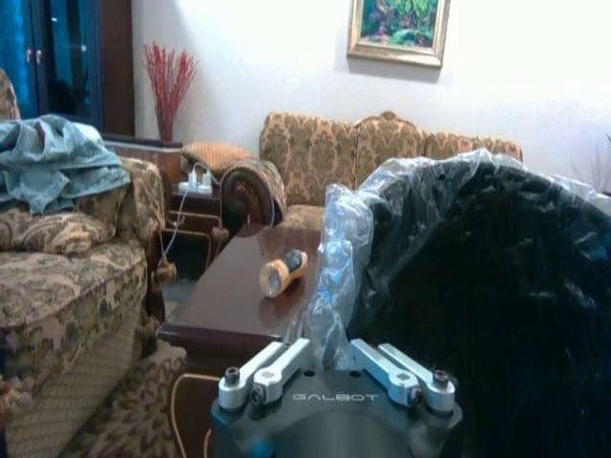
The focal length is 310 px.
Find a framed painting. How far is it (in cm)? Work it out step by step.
Location: (399, 31)
Opposite edges: (351, 24), (445, 34)
Size in pixels = sqrt((445 - 351)^2 + (34 - 24)^2) = 95 px
Actual size ≈ 78.0 cm
Depth = focal length * actual size / size in pixels = 310 * 78.0 / 95 = 254.5 cm
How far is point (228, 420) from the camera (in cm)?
11.0
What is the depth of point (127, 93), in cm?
256.2
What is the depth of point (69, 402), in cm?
95.0
